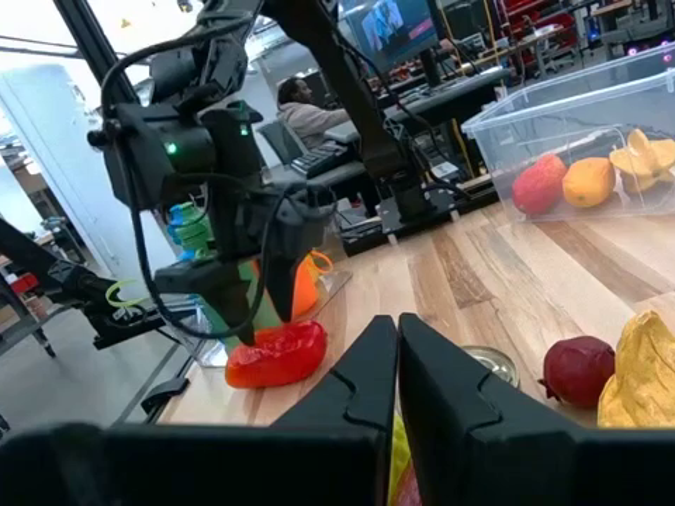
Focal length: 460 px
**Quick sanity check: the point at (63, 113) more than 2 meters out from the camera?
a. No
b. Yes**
b

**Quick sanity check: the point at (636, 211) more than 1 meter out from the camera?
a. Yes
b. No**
b

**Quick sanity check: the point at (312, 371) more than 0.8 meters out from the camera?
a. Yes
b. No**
b

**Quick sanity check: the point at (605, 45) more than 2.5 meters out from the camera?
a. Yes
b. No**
a

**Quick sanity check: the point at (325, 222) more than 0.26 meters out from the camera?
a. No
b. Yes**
b

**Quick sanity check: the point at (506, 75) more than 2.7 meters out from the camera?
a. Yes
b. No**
b

